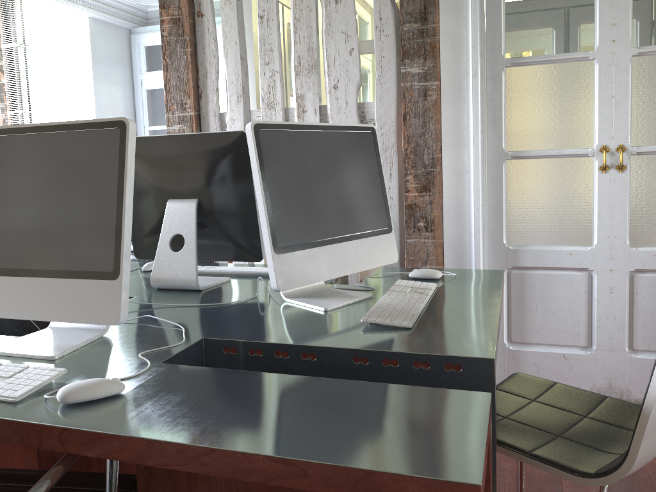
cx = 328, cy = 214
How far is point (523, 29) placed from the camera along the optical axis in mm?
2503

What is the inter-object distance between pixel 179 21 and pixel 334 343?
2327 millimetres

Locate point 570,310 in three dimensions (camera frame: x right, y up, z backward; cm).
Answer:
(109, -43, -255)

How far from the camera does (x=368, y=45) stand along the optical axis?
199 inches

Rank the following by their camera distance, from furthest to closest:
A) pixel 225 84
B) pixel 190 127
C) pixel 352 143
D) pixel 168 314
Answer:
pixel 225 84, pixel 190 127, pixel 352 143, pixel 168 314

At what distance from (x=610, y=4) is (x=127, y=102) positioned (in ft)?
18.6

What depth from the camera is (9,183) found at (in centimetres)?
123

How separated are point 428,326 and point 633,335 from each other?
1656mm

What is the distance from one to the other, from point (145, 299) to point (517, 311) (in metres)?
1.72

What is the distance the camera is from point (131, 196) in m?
1.15

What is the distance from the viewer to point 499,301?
4.86ft

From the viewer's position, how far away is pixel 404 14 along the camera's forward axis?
102 inches

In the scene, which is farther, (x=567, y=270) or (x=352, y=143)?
(x=567, y=270)

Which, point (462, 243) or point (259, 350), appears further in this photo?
point (462, 243)

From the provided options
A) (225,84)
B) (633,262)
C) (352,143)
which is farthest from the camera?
(225,84)

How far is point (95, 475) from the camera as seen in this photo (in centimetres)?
118

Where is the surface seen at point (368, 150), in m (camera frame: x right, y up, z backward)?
(0.12, 0.19, -1.66)

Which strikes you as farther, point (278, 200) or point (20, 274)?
point (278, 200)

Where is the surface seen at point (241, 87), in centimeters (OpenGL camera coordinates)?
(-45, 66, -294)

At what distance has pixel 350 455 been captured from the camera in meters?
0.73

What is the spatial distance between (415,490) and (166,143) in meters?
1.37

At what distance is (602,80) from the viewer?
2.41 meters
